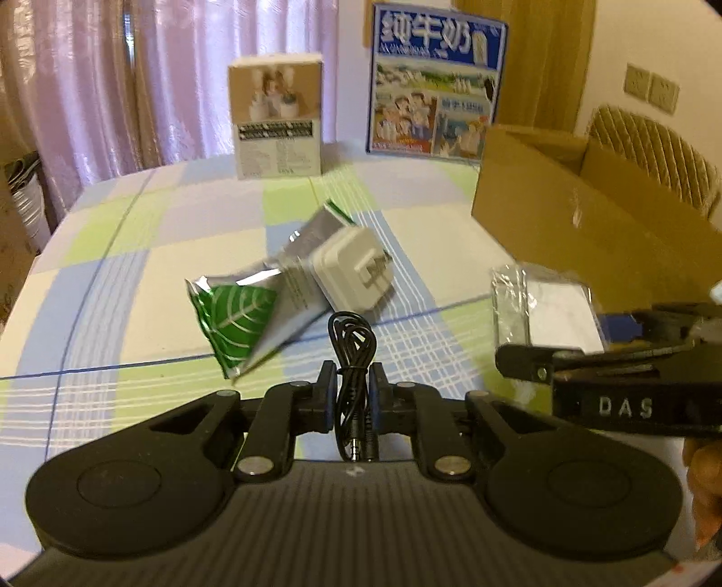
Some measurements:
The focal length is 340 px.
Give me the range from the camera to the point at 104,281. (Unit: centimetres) It's 30.3 centimetres away.
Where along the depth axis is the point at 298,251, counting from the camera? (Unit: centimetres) Somewhere near 27.9 centimetres.
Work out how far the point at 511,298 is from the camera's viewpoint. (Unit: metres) I'd estimate 0.168 metres.
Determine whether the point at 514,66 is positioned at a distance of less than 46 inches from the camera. Yes.
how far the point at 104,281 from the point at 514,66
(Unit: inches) Best guess: 34.9 inches.
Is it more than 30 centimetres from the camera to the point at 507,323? No.
